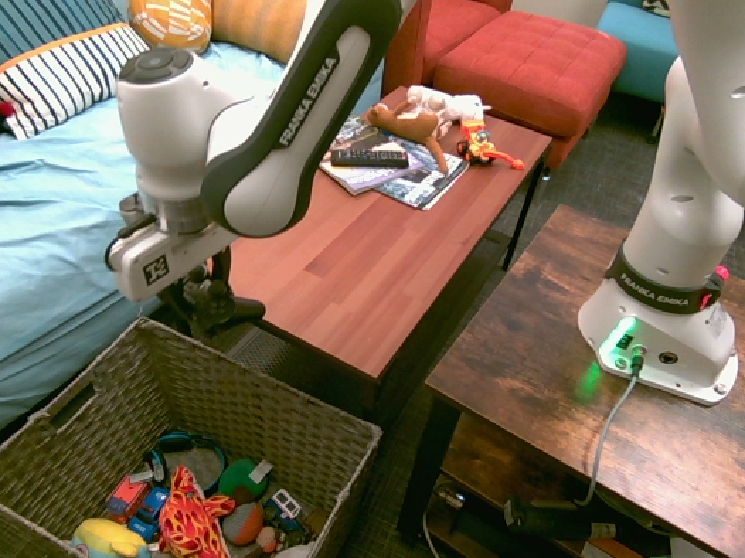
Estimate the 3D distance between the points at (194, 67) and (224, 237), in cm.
23.1
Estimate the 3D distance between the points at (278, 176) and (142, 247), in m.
0.21
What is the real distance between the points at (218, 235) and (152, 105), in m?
0.21
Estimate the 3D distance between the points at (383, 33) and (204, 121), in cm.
20.5
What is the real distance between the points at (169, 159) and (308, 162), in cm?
15.1
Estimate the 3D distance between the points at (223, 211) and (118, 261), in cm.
16.8
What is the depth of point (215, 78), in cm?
53.3
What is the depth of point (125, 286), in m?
0.63
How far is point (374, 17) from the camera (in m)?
0.44
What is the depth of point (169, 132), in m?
0.53
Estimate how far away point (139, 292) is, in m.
0.64
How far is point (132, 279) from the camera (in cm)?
61.7
